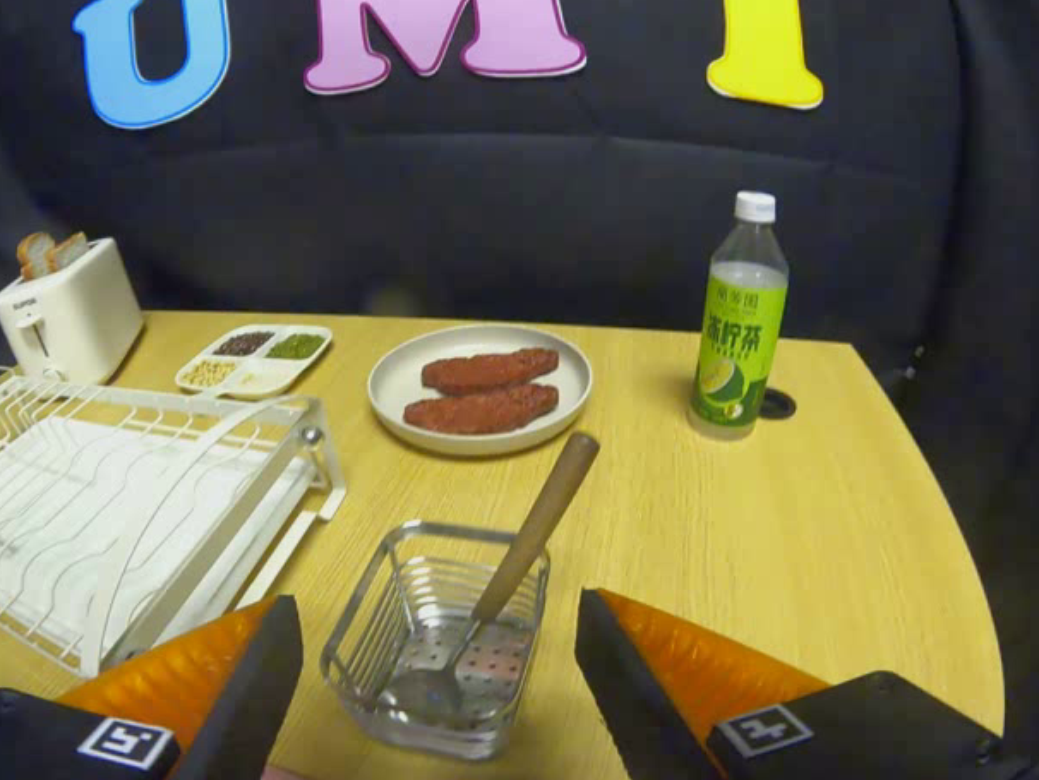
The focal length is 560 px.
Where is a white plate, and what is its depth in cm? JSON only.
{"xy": [491, 336], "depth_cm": 56.8}
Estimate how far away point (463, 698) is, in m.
0.234
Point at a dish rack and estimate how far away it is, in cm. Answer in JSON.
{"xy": [95, 504], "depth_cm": 40.3}
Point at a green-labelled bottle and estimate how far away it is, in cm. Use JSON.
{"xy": [743, 316], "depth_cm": 35.4}
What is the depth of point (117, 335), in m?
0.641
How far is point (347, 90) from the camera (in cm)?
60.8
